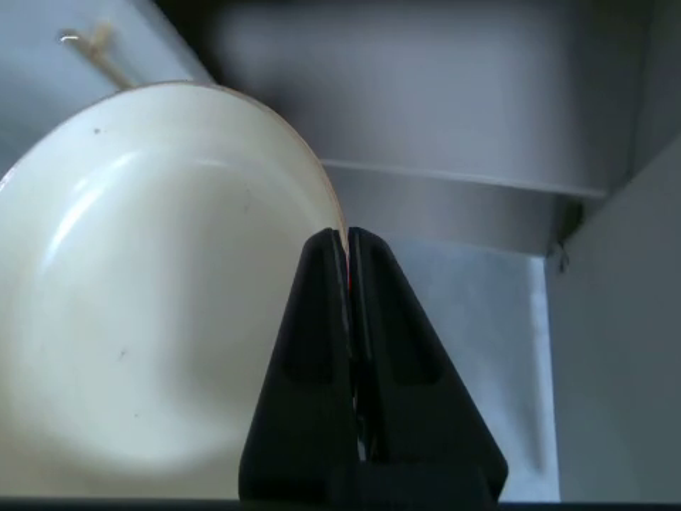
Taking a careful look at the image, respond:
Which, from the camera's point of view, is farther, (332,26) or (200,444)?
(332,26)

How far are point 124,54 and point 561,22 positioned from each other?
0.458 m

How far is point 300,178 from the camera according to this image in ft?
0.485

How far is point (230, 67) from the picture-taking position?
0.606 m

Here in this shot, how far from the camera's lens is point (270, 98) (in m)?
0.583

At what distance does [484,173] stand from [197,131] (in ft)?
1.326

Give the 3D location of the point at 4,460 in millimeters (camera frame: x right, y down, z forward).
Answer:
(-111, 68, 145)

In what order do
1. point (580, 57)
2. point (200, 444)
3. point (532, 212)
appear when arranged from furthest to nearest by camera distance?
1. point (532, 212)
2. point (580, 57)
3. point (200, 444)

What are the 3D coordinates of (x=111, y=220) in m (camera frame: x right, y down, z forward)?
(-0.090, -0.014, 0.177)

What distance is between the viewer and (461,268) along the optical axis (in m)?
0.855

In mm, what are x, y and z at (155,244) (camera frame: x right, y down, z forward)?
(-71, -4, 174)

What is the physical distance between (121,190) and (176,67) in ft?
1.062

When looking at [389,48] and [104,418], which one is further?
[389,48]

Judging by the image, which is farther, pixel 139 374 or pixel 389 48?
pixel 389 48

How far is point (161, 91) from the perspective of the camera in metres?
0.161

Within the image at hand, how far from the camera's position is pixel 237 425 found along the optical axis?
6.09 inches

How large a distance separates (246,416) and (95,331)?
2.65 inches

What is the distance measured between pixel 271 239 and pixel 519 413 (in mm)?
751

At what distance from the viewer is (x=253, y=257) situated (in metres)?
0.163

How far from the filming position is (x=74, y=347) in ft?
0.549

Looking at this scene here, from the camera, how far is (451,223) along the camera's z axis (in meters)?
0.778

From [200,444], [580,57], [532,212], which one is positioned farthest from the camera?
[532,212]
